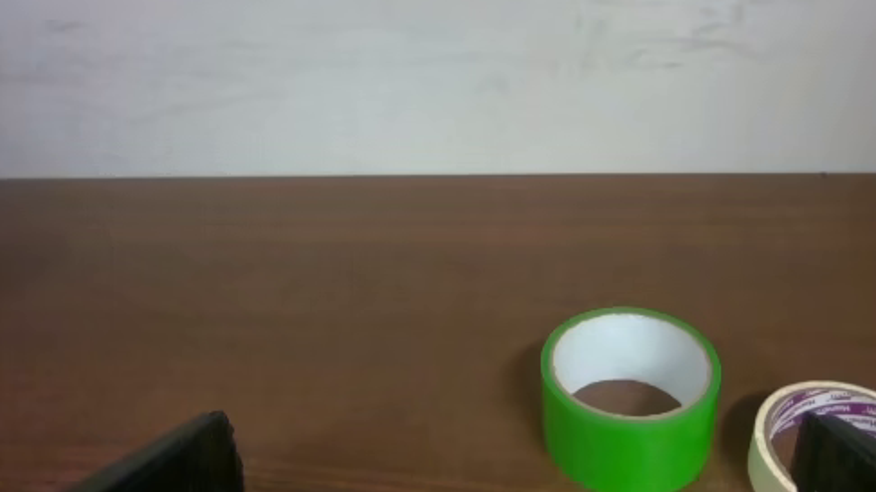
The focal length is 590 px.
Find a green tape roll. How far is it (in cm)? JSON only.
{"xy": [631, 456], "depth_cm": 26.9}
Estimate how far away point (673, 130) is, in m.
0.602
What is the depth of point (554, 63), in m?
0.579
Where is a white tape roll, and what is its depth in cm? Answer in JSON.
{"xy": [860, 406], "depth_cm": 30.3}
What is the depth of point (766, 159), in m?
0.607
